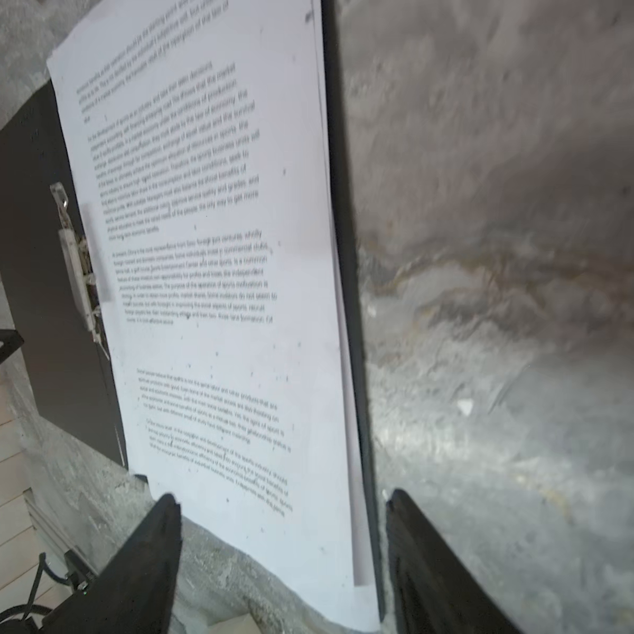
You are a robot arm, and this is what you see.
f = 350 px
- tool tip to the paper at [190, 84]: 0.176 meters.
